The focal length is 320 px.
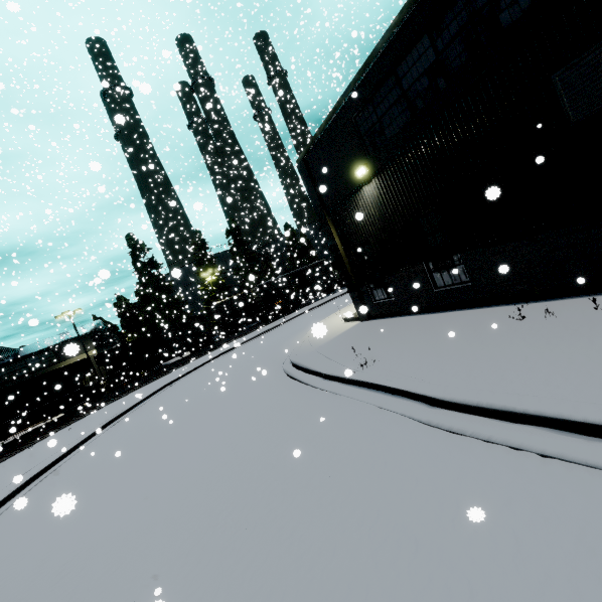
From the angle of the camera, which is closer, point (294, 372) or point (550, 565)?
point (550, 565)

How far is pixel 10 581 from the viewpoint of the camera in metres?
5.85

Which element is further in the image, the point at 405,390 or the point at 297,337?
the point at 297,337

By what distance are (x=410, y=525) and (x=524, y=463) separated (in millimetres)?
1484

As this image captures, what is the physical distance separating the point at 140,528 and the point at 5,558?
12.3ft

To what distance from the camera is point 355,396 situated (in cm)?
723

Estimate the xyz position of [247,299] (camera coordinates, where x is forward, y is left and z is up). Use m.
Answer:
(43.81, 7.26, 0.15)

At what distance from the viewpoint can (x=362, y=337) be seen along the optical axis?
458 inches

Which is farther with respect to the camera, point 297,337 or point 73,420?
point 73,420

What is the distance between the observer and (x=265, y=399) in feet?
33.5

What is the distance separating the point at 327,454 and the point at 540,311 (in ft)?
18.5

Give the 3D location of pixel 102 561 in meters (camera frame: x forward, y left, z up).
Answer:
(5.25, 3.18, -4.18)

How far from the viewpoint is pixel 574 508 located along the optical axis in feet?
9.42

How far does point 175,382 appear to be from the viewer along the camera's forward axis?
23.3m

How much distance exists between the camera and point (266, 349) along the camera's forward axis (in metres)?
20.8

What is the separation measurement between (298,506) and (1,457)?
25763 millimetres

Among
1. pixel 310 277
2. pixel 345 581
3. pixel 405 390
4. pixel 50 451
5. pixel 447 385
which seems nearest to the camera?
pixel 345 581

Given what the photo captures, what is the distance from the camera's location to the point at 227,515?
16.4 feet

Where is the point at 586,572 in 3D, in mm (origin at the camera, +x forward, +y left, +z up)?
(2391, -2147, -2043)

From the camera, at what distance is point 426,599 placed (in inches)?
106

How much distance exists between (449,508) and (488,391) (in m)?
2.01

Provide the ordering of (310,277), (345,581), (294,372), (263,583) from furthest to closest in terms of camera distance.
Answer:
(310,277) > (294,372) > (263,583) > (345,581)

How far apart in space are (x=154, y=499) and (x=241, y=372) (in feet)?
32.3
